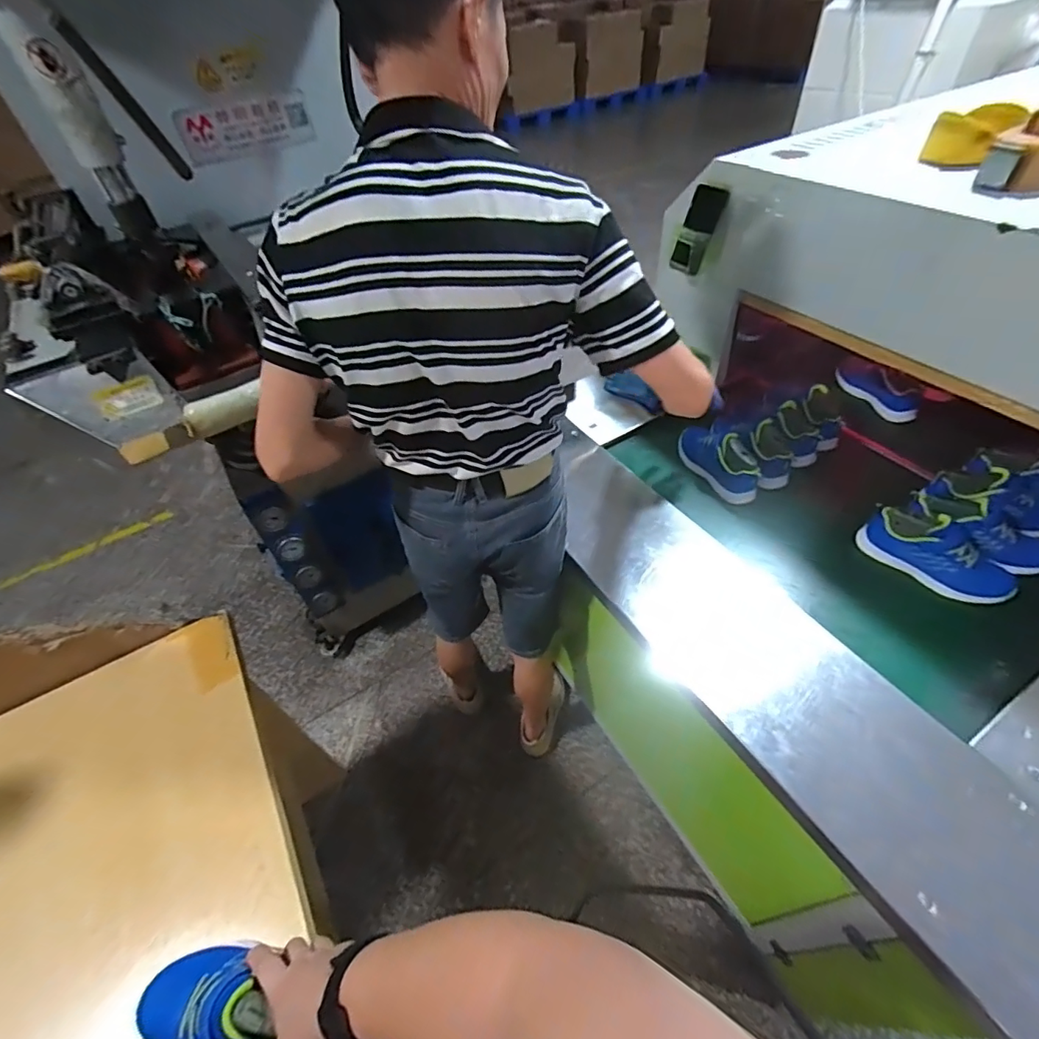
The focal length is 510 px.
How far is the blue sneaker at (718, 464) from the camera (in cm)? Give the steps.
Opposite edges: (682, 430), (756, 496)
True size across the line of sight ≈ 21.4 cm
Size in pixels = √((756 - 682)² + (496 - 430)²) = 99 px
Distance from the camera = focal length × true size / size in pixels = 510 × 21.4 / 99 = 110.2 cm
